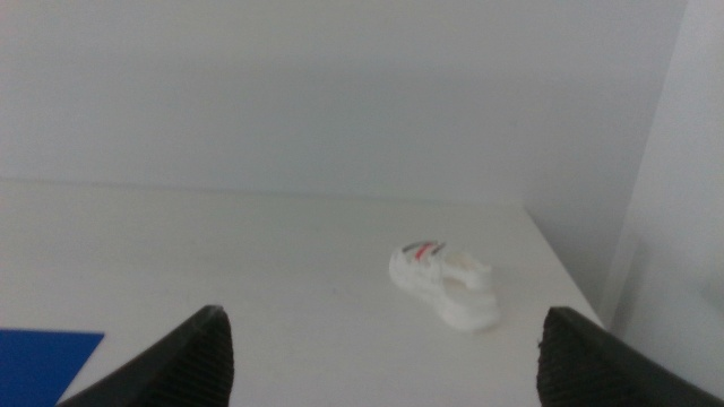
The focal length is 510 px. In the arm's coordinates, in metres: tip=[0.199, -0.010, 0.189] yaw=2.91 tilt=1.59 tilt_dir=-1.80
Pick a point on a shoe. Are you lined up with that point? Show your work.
Shoe: pixel (445, 284)
Going straight down, the gripper lands: below the picture
Error right in the picture ≈ 0.070 m
Error up in the picture ≈ 0.290 m
Picture right, in the arm's axes = (cos(yaw), sin(yaw)) = (cos(2.91), sin(2.91)) = (-0.973, 0.230)
Picture up, in the arm's axes = (-sin(yaw), cos(yaw)) = (-0.230, -0.973)
Move = error right · picture right + error up · picture up = 0.070 · (-0.973, 0.230) + 0.290 · (-0.230, -0.973) = (-0.135, -0.266) m
Target = tip + move = (0.199, -0.010) + (-0.135, -0.266) = (0.064, -0.276) m
Distance to move = √((-0.135)² + (-0.266)²) = 0.298 m
Lined up (within 0.02 m)? 0.298 ≥ 0.02, so no
